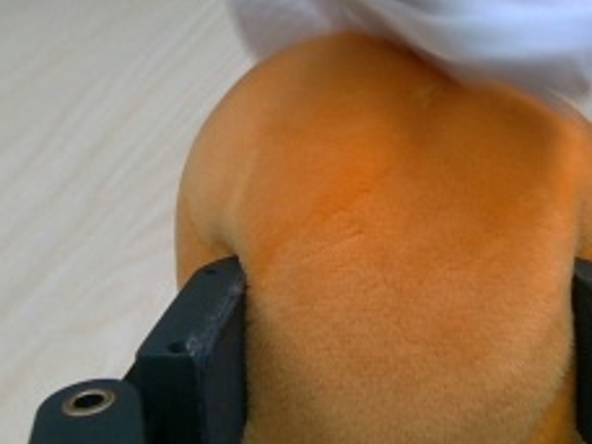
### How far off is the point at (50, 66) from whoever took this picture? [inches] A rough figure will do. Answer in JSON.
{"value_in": 16}

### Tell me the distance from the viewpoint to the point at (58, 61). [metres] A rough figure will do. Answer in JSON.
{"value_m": 0.41}

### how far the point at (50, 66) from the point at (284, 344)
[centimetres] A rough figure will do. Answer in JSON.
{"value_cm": 38}

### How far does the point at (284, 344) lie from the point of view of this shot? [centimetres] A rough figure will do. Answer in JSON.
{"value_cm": 8}

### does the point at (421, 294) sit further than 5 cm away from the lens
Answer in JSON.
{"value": true}

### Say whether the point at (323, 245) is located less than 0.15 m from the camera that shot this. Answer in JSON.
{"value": true}

